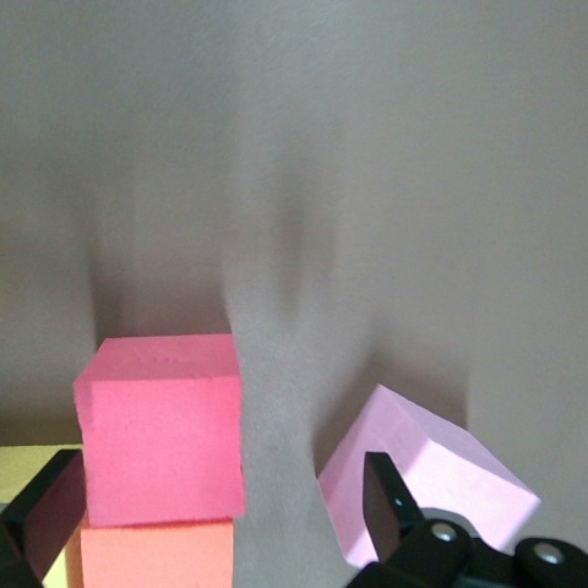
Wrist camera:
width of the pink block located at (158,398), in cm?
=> 5.8 centimetres.
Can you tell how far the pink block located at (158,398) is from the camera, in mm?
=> 174 millimetres.
